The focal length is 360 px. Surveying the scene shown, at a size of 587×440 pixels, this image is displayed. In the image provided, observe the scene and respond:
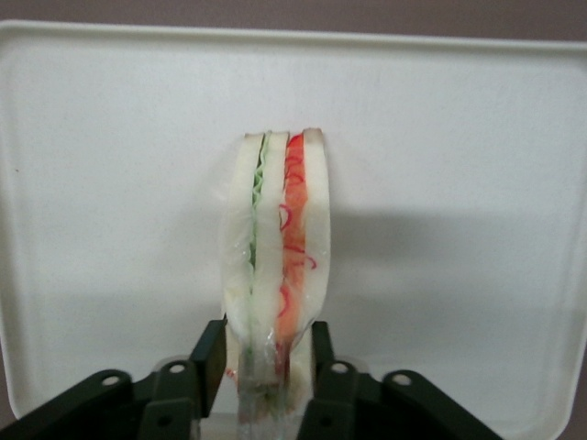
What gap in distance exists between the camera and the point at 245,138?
209 millimetres

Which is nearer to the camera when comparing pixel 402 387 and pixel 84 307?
pixel 402 387

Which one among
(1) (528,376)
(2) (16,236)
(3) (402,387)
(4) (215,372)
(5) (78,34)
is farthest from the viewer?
(1) (528,376)

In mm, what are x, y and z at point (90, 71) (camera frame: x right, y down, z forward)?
(-120, -90, 206)

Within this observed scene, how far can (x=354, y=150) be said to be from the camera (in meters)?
0.216

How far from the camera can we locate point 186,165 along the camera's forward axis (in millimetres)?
217

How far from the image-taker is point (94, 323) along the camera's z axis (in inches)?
9.41

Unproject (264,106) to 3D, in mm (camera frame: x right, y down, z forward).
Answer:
(-19, -70, 210)

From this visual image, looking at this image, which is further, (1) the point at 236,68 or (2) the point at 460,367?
(2) the point at 460,367

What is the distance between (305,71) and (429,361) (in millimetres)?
207

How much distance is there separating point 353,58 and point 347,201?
0.084 m

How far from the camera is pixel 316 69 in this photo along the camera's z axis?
20.6cm

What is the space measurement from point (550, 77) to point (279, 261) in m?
0.195

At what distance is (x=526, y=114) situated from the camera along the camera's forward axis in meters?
0.212

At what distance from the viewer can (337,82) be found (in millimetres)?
208

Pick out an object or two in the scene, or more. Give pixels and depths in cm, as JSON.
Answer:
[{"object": "cream tray", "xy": [477, 183], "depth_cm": 22.0}, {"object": "sandwich", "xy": [275, 266], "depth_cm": 15.6}]

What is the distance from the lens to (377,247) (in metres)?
0.228

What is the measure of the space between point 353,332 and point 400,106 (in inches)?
5.81
